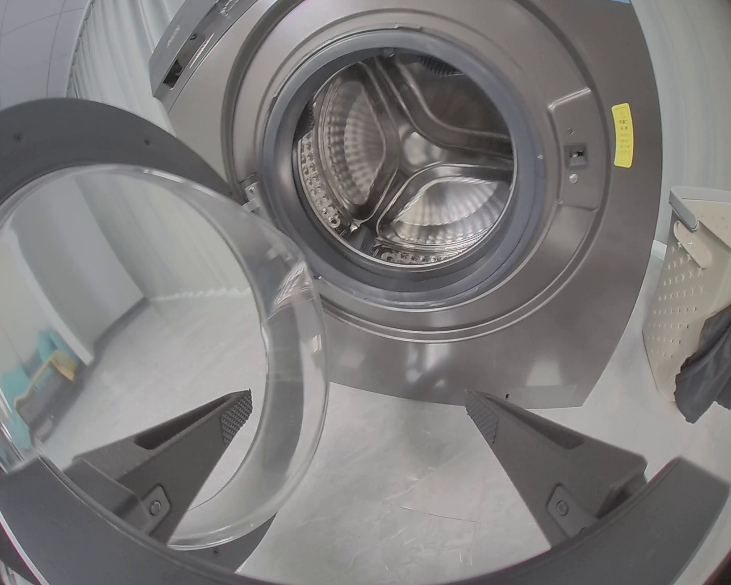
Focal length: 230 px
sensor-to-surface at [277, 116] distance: 0.21 m.
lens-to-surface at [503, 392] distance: 0.38 m.
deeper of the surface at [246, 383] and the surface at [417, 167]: The surface at [246, 383].
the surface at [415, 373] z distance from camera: 0.44 m.
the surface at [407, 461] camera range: 0.41 m.
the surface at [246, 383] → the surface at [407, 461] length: 0.61 m.
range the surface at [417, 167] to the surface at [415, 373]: 0.43 m.
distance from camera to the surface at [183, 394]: 0.80 m.
